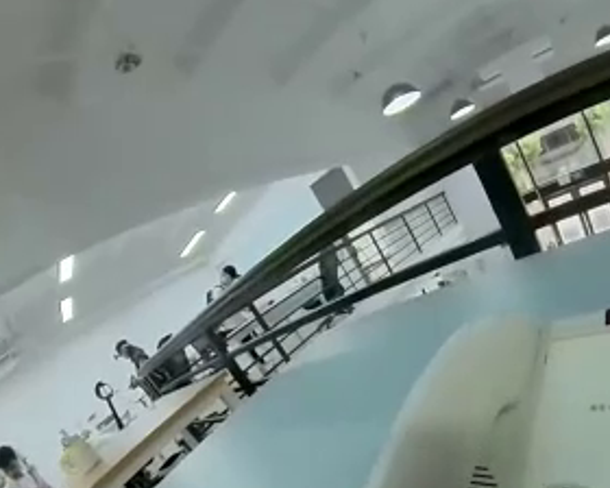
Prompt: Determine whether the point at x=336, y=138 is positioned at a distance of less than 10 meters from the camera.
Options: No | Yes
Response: Yes

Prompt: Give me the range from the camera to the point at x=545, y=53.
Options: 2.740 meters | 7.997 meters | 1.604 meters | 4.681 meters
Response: 4.681 meters

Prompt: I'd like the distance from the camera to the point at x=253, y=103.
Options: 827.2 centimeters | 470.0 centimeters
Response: 470.0 centimeters

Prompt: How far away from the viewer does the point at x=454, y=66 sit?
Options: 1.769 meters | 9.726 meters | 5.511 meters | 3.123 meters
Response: 5.511 meters

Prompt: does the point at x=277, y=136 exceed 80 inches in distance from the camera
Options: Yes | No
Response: Yes

